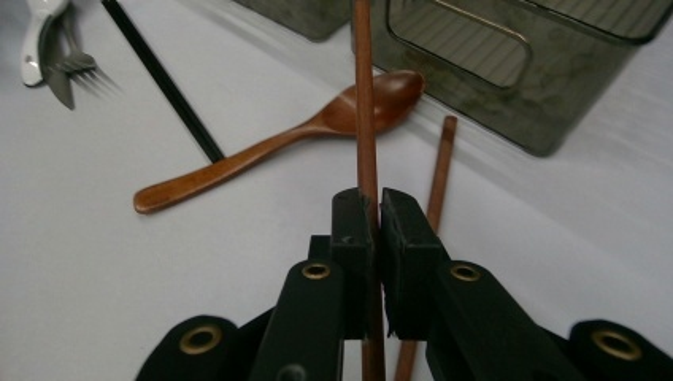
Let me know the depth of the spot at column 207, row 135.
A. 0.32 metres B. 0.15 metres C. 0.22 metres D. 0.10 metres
C
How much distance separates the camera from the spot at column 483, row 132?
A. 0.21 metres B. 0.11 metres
A
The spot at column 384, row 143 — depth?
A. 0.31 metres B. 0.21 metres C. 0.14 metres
B
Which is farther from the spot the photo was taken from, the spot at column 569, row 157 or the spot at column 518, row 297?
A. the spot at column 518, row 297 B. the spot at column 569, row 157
B
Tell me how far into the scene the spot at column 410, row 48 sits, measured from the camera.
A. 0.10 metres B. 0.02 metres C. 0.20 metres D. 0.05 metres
C
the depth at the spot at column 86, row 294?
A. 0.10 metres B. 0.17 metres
B
